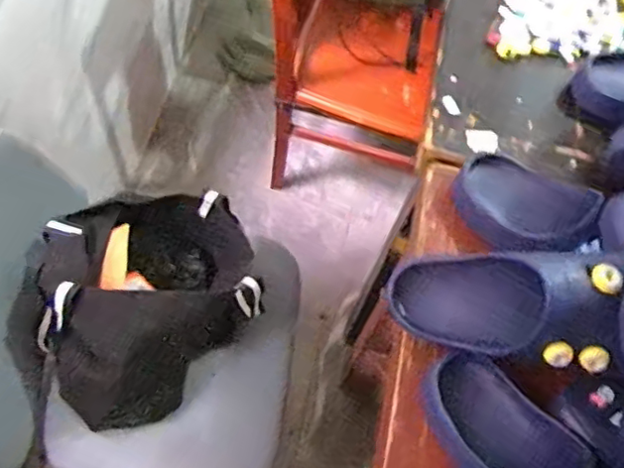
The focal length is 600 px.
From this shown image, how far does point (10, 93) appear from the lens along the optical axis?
100.6cm

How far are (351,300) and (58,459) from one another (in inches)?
33.24

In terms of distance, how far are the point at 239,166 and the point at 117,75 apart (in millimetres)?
526

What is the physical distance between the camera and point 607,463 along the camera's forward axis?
1.779ft

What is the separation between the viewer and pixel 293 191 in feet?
5.504

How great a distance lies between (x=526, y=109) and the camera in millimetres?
806

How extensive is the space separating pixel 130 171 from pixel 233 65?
1.618ft

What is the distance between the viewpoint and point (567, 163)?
2.560ft

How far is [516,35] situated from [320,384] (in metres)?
0.872

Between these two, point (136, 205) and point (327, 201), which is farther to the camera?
point (327, 201)

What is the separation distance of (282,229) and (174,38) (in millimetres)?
684

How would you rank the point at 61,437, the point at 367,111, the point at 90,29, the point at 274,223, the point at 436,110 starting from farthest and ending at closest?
1. the point at 274,223
2. the point at 367,111
3. the point at 90,29
4. the point at 61,437
5. the point at 436,110

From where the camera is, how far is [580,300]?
0.537 meters

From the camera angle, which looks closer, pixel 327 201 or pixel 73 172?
pixel 73 172

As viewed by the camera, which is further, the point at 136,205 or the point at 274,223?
the point at 274,223

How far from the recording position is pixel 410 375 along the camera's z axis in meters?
0.629

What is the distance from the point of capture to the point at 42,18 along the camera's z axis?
105.6 cm

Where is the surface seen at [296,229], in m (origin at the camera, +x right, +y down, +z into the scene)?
(-0.044, -0.012, 1.628)

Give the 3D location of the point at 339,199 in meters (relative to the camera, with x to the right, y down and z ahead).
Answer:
(0.077, -0.096, 1.680)

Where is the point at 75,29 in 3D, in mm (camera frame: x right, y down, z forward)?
(-480, -417, 1191)

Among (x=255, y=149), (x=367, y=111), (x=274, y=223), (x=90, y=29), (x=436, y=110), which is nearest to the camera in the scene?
(x=436, y=110)

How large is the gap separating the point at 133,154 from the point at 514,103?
3.810 ft

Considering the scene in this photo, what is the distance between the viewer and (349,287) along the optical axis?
1569 mm
